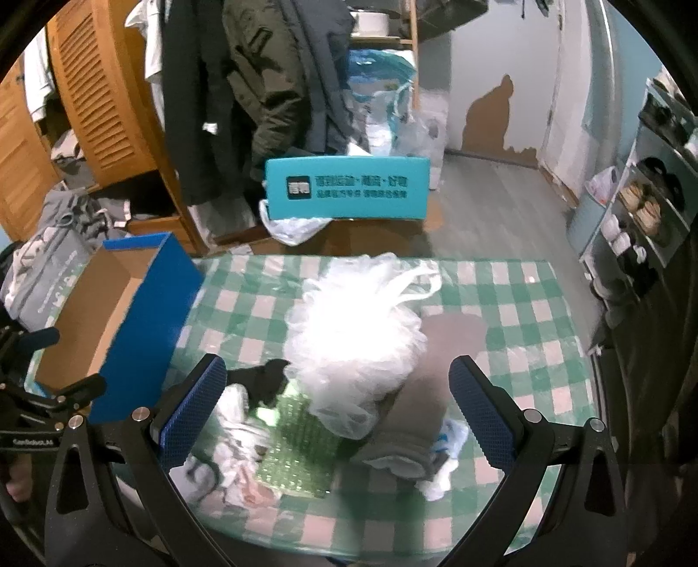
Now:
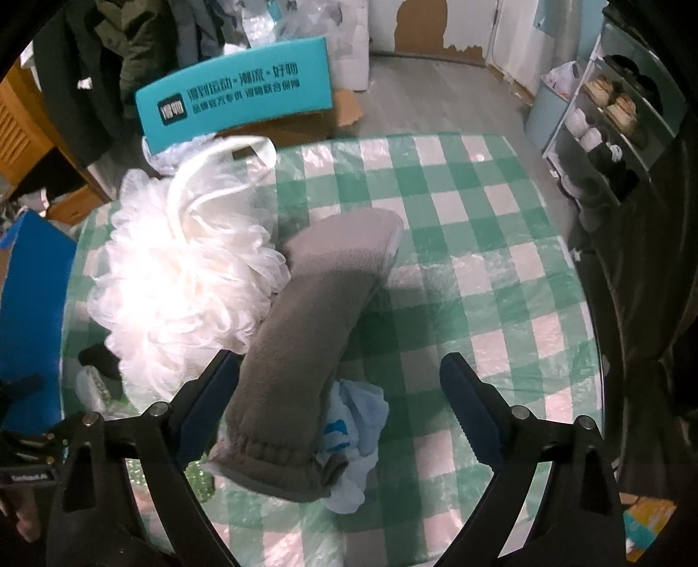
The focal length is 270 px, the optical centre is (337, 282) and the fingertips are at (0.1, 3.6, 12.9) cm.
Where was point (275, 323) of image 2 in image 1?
[425, 372]
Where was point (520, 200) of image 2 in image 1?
[554, 311]
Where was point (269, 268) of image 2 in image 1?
[420, 342]
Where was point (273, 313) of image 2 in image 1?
[420, 367]
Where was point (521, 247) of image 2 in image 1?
[550, 343]
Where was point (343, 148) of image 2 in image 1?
[446, 265]
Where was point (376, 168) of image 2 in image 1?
[466, 283]
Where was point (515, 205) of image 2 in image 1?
[550, 315]
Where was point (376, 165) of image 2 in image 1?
[466, 281]
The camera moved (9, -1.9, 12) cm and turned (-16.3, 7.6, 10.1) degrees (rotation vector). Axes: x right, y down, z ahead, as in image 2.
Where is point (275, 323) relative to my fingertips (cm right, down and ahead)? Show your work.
Match in image 1: (425, 372)
Lens distortion: too large to triangulate
Depth ≈ 13.4 cm
Right of the camera = (x − centre x) × depth / focal length = (275 − 337) × 13.4 / 270 = -3.1 cm
Down from the camera = (y − centre y) × depth / focal length = (323 − 282) × 13.4 / 270 = 2.0 cm
From the fingertips = (right, down, depth) − fingertips = (-3.1, 2.0, 13.4) − (0.1, 3.6, 12.9) = (-3.2, -1.6, 0.5) cm
Would closing now pinch that exact spot? maybe
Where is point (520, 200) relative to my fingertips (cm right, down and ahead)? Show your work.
Match in image 1: (554, 311)
Lens distortion: too large to triangulate
Depth ≈ 22.2 cm
Right of the camera ≈ 18.8 cm
Down from the camera ≈ -8.4 cm
From the fingertips = (right, down, depth) − fingertips = (18.8, -8.4, 22.2) − (0.1, 3.6, 12.9) = (18.7, -12.0, 9.3) cm
Would closing now pinch that exact spot? no
